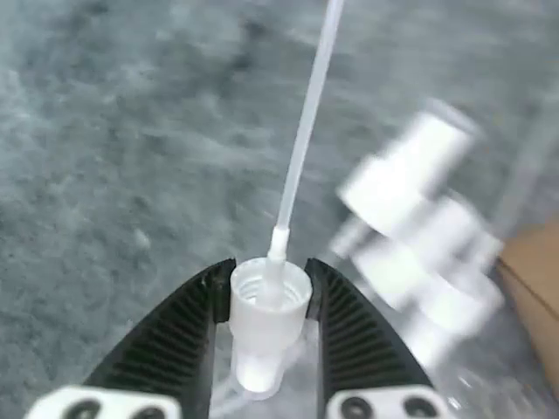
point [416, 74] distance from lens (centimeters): 13.0
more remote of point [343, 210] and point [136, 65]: point [343, 210]
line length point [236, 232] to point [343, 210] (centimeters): 4.2
